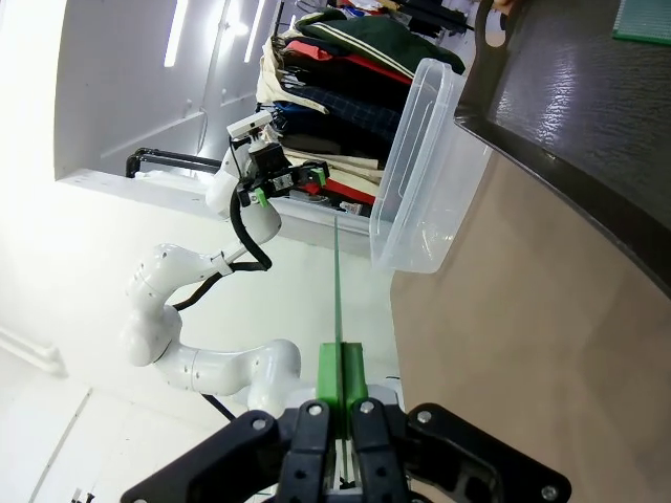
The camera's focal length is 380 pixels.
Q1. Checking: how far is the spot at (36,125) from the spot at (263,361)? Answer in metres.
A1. 1.955 metres

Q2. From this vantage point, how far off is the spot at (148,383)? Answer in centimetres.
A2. 251.9 centimetres

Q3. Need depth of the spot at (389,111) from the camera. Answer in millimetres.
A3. 1583 millimetres

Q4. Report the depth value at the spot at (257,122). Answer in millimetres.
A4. 601 millimetres

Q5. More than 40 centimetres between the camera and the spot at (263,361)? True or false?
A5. true

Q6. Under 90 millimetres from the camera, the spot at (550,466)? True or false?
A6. false

